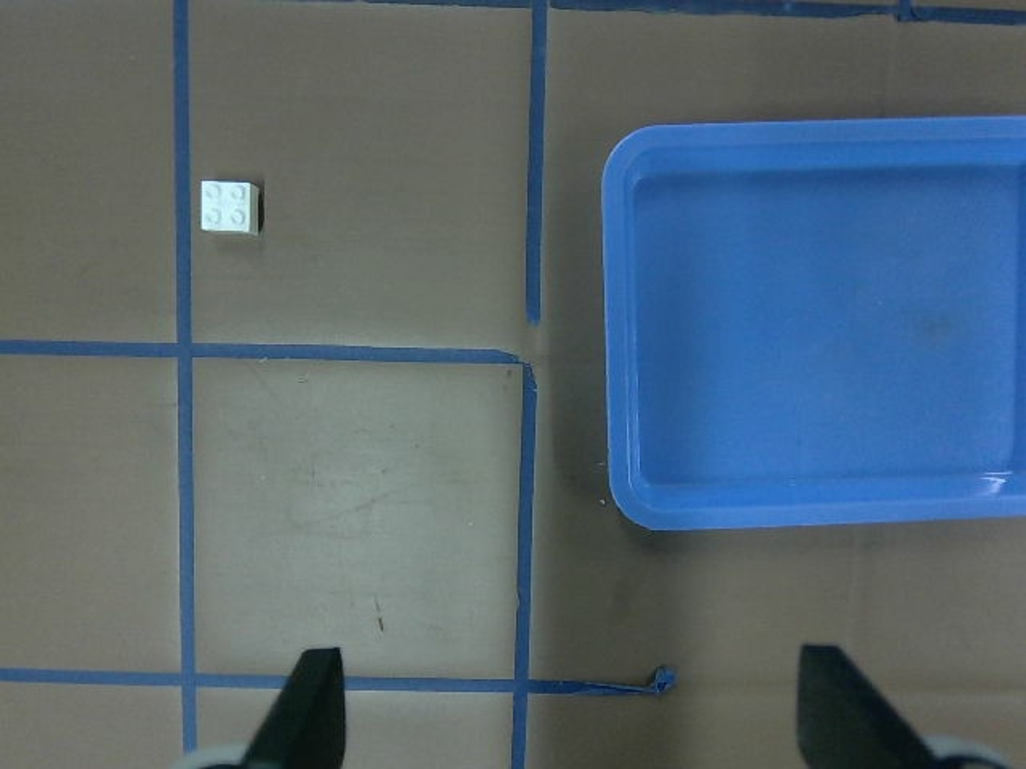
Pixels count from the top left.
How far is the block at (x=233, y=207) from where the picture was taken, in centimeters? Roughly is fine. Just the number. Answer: 50
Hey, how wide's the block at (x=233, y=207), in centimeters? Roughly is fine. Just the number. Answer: 4
